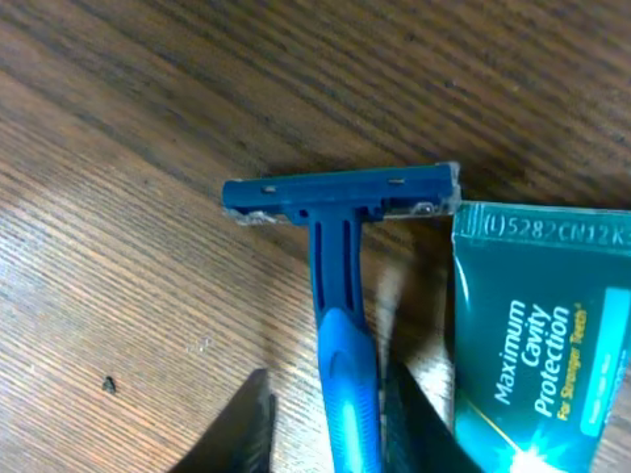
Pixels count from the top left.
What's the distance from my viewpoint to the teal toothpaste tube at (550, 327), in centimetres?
7.3
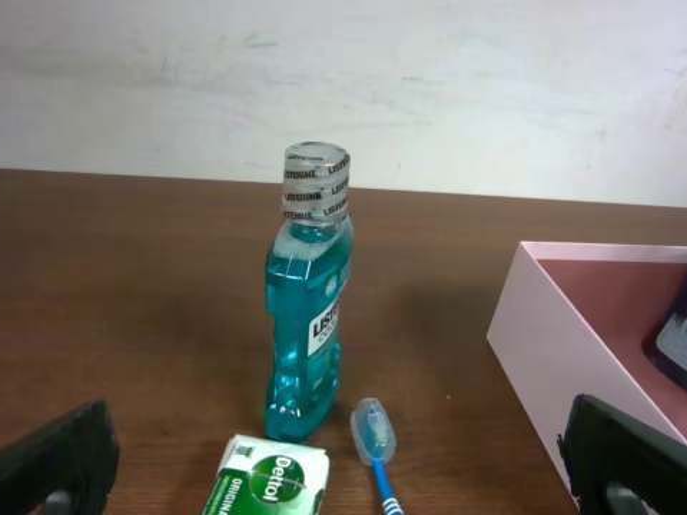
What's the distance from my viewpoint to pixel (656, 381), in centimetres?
35.9
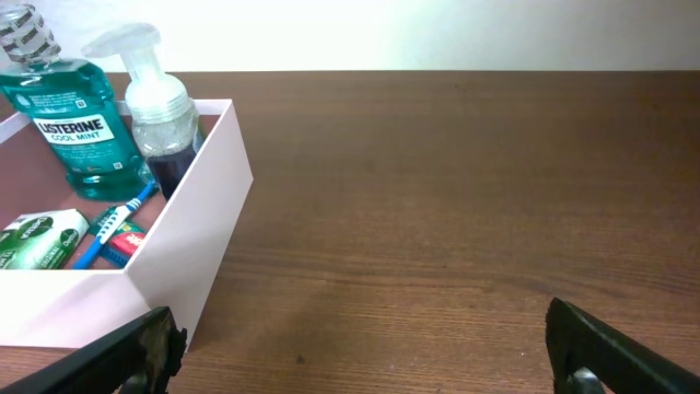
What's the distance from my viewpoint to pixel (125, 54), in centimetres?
23.2
